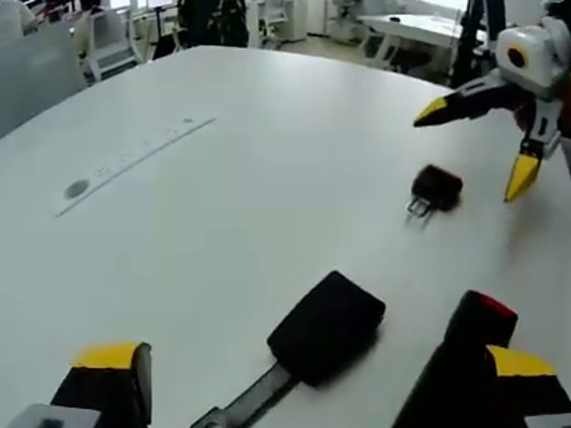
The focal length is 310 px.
1. If I'm looking through this camera, how far away is the spot at pixel (202, 82)? Roughly is fine.
I'd estimate 66 cm.
2. How much distance separates the camera from the spot at pixel (295, 182)? Roughly is fine.
Roughly 36 cm.
3. Camera-wise, the spot at pixel (211, 242) or the spot at pixel (214, 28), which is closer?
Looks like the spot at pixel (211, 242).
